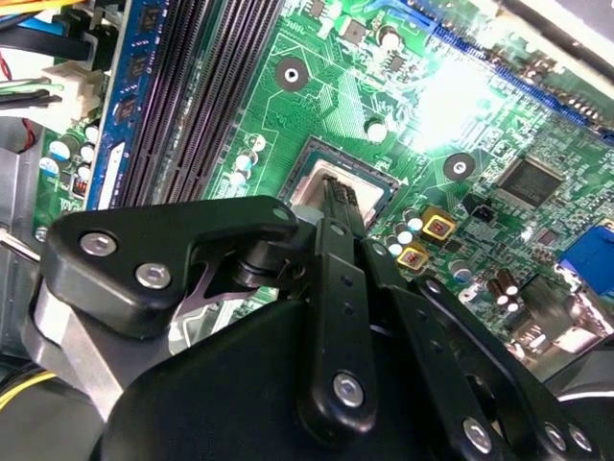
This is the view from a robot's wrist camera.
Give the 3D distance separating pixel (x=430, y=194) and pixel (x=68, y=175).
approx 155 mm
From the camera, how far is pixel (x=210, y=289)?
The depth is 105 mm.
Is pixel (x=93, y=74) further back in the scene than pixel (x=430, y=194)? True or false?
False.
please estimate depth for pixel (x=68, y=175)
Estimated at 163 mm.
